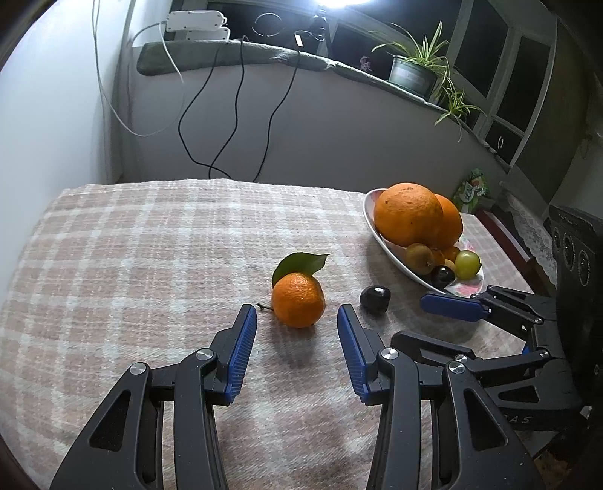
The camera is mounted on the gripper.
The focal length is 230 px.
- camera range to the point at (x=176, y=130): 41.0 cm
- more distant of the point at (x=293, y=425) / the point at (x=391, y=277): the point at (x=391, y=277)
- depth to the point at (x=190, y=291): 15.6 cm
- viewer distance to the point at (x=248, y=132): 46.6 cm
